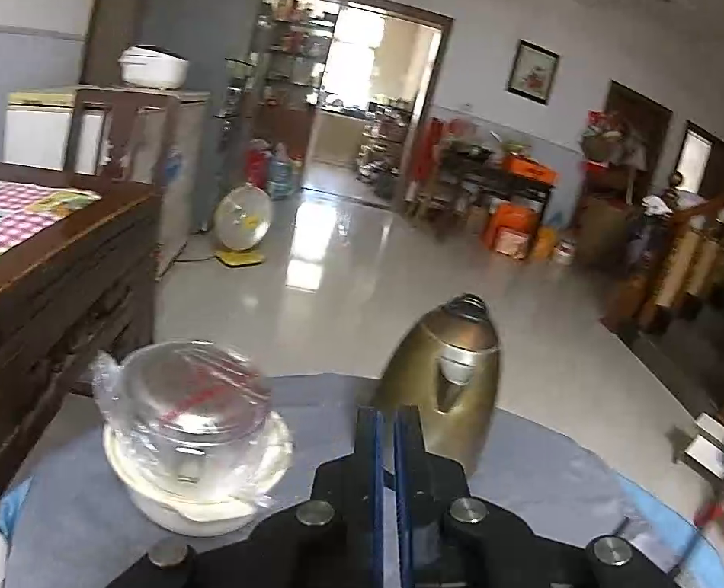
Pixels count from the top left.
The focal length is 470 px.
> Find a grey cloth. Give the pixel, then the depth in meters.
533,455, 0.64 m
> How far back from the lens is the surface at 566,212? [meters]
It's roughly 4.65 m from the lens.
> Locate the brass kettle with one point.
450,372
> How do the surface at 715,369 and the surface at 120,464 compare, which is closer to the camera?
Closer: the surface at 120,464
